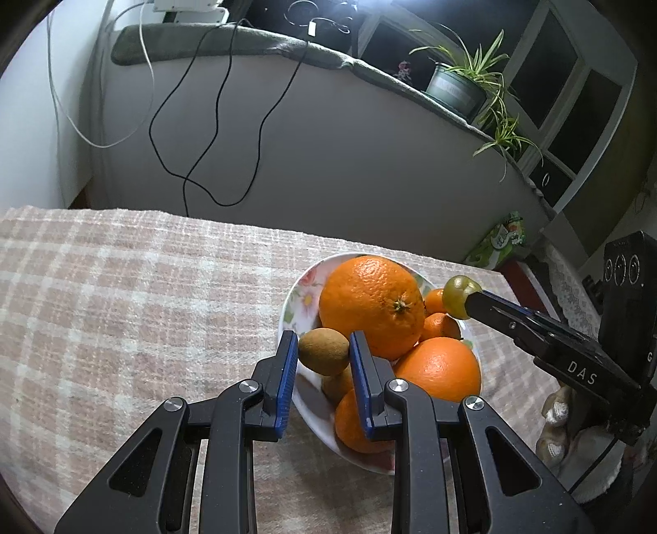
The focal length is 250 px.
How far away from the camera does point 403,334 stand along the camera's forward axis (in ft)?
0.48

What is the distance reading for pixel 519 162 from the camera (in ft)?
4.65

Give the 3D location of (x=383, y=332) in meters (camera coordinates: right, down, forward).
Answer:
(0.035, 0.035, 0.142)

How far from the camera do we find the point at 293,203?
1.830 feet

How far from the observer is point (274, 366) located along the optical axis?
3.63 inches

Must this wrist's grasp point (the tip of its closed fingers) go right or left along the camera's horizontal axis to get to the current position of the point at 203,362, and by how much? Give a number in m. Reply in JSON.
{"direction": "left", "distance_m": 0.077}

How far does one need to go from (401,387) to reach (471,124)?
0.66m

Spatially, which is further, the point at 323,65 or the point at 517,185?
the point at 517,185

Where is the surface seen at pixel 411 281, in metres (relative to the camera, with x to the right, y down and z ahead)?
(0.057, 0.006, 0.160)

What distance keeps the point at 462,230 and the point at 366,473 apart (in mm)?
808

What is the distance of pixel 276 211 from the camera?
0.57m

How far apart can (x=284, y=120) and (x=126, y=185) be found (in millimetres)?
353

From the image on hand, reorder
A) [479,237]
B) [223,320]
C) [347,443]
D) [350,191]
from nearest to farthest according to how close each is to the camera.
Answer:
[347,443], [223,320], [350,191], [479,237]

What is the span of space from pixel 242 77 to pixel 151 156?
8.72 inches

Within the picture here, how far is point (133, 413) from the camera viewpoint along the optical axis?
0.330 ft

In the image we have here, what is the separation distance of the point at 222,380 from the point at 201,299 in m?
0.06

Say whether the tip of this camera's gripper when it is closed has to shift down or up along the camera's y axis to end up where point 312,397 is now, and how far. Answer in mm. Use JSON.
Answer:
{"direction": "down", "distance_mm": 35}

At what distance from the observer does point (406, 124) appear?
44.1 centimetres

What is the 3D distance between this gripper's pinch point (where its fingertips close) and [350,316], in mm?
23

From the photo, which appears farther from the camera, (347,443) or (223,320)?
(223,320)

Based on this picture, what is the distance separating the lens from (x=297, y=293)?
167 millimetres

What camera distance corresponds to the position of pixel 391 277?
15.2 cm

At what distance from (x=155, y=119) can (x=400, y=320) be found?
48.1 cm

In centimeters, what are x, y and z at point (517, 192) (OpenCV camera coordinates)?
(66.1, -27.7, 64.6)

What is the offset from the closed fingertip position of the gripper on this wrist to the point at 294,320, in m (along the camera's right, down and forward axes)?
(-0.018, -0.005, 0.027)

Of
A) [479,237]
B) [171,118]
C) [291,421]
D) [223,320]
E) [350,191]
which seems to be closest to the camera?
[291,421]

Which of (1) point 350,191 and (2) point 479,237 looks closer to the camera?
(1) point 350,191
